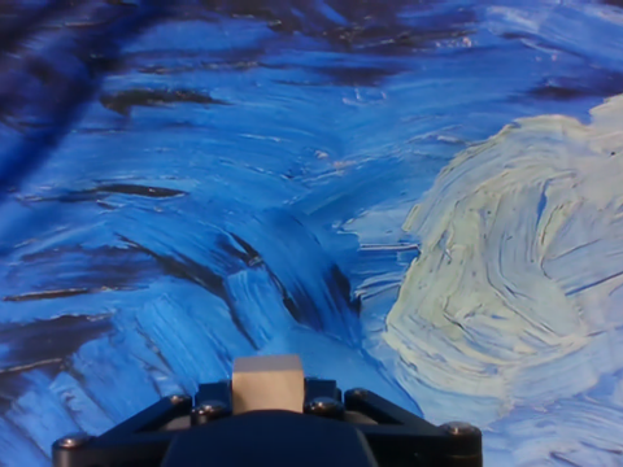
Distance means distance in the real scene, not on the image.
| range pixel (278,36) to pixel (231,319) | 15.2 centimeters |
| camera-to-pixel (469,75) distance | 31.8 centimeters |
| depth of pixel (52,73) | 29.8 centimeters |
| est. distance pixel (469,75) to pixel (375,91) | 5.0 centimeters |
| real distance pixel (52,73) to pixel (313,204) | 15.2 centimeters |
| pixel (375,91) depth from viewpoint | 31.4 centimeters |
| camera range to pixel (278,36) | 30.9 centimeters |
